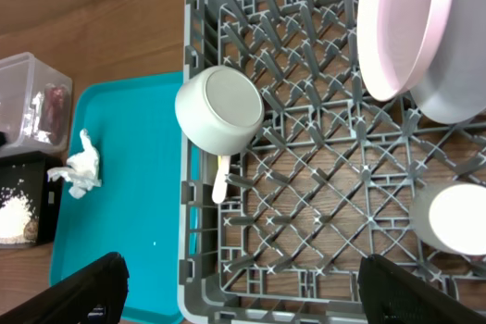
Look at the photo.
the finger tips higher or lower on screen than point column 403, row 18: lower
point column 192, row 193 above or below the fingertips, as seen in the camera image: above
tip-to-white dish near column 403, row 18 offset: right 0.17 metres / up 0.08 metres / forward 0.29 metres
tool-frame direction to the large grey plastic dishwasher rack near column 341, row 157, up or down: down
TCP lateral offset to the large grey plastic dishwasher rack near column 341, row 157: right 0.13 metres
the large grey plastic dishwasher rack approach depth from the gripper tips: 0.29 metres
